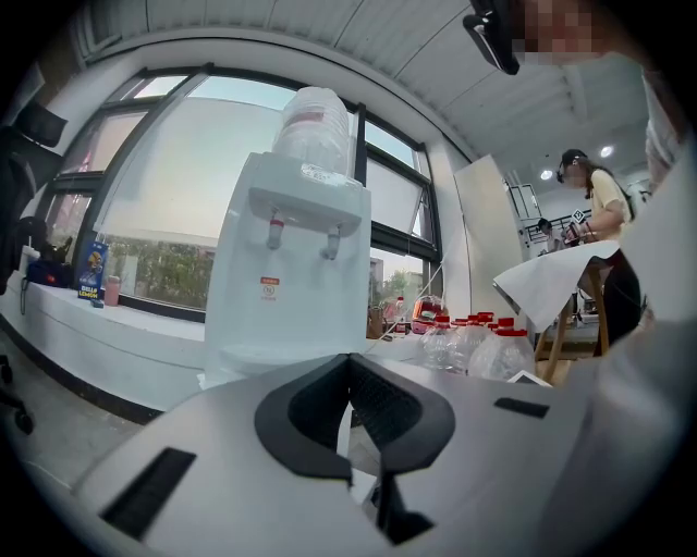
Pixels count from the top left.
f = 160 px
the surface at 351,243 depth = 14 in
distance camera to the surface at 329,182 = 13 in
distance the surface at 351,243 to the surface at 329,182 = 6 in
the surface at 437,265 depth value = 56 in
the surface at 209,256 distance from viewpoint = 27 in
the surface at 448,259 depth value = 53 in
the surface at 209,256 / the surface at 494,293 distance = 71 in
